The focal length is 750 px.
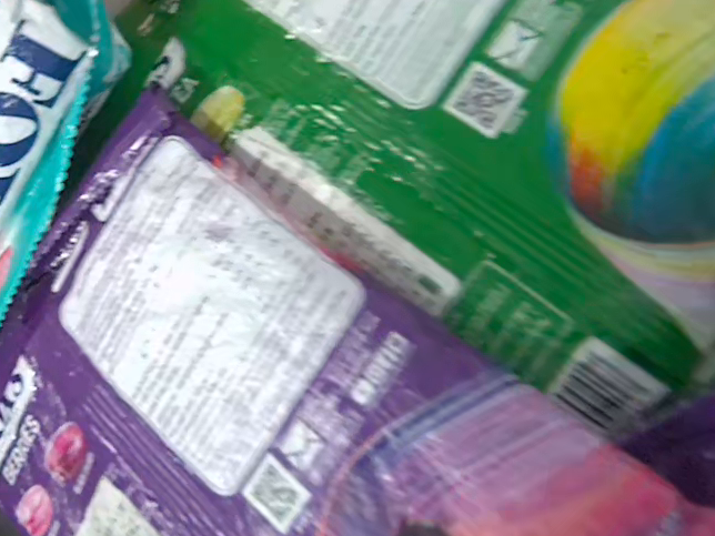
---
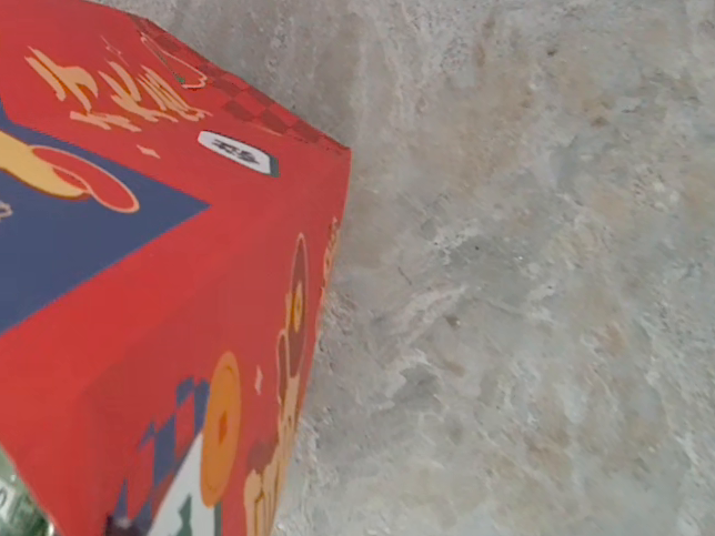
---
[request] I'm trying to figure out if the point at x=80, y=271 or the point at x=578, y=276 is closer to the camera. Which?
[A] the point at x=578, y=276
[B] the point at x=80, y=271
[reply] B
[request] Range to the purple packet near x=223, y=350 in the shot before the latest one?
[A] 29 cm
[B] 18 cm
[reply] B
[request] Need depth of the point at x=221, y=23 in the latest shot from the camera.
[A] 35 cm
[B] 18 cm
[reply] A
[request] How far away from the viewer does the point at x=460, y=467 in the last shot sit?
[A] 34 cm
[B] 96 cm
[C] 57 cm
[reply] A
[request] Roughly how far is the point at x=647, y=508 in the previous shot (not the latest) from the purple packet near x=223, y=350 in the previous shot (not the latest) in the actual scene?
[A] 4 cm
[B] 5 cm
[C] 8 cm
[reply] C
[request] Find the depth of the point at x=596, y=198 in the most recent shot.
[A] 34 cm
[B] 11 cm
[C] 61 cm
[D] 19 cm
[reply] A
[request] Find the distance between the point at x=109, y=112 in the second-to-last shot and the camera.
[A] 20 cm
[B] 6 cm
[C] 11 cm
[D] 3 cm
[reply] A
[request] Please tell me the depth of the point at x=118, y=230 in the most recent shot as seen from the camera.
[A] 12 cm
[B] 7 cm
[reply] A
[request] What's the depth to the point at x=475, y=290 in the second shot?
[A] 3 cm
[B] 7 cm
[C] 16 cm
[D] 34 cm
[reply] D
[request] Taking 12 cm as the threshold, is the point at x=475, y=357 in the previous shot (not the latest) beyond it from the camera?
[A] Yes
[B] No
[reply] A
